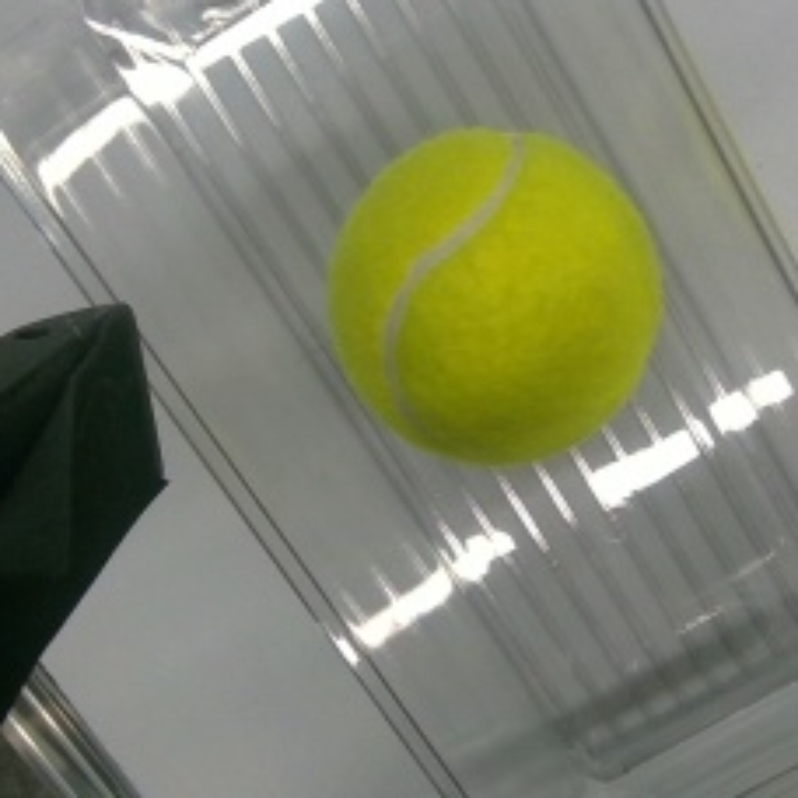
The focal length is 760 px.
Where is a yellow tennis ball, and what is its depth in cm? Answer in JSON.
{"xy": [495, 278], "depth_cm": 12.6}
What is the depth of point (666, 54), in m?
0.182
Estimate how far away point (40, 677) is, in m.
0.212
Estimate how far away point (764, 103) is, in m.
0.185
